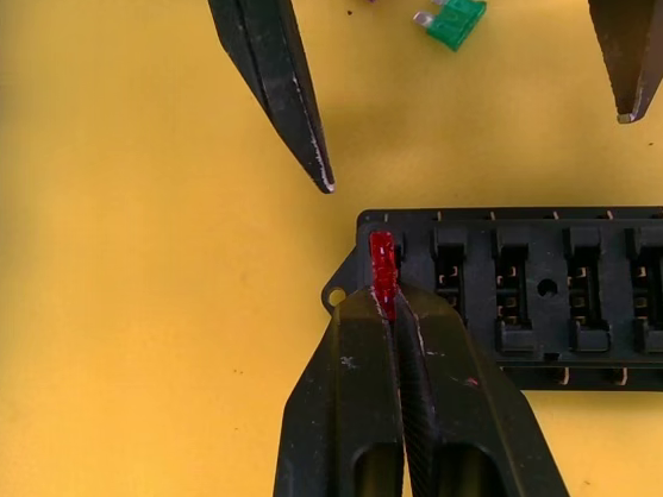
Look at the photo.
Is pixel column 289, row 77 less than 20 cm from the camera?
yes
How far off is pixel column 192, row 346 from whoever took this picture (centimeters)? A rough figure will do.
14
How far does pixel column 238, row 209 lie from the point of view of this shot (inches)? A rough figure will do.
6
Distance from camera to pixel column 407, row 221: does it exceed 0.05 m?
yes
